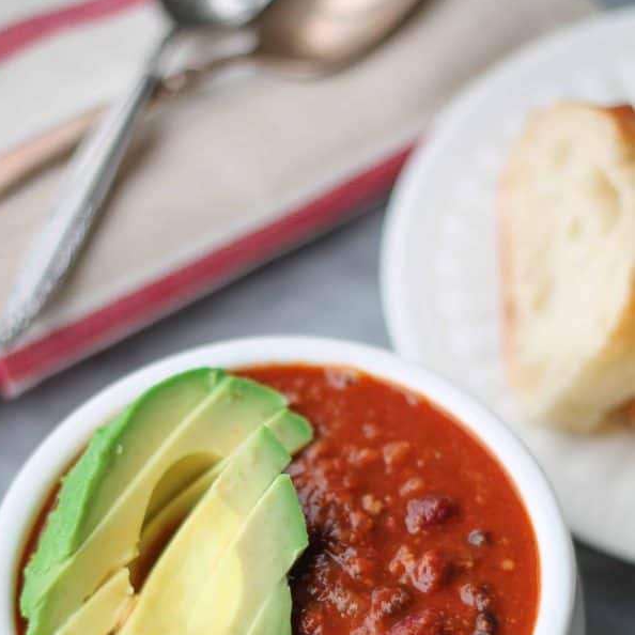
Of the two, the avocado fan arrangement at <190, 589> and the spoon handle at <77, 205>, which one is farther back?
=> The spoon handle
